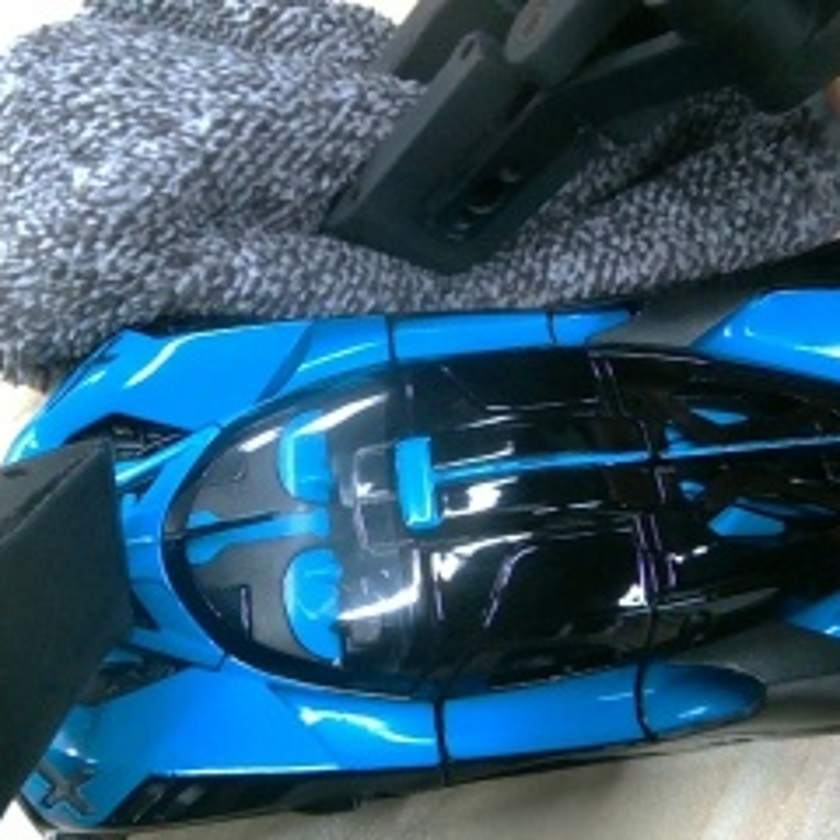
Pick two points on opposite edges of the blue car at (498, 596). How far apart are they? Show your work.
Actual size ≈ 6.0 cm
Edges: (469, 314), (517, 770)
Size in pixels = √((517 − 469)² + (770 − 314)²) = 459 px
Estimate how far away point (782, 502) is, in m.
0.09
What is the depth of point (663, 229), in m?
0.11
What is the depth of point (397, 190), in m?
0.11
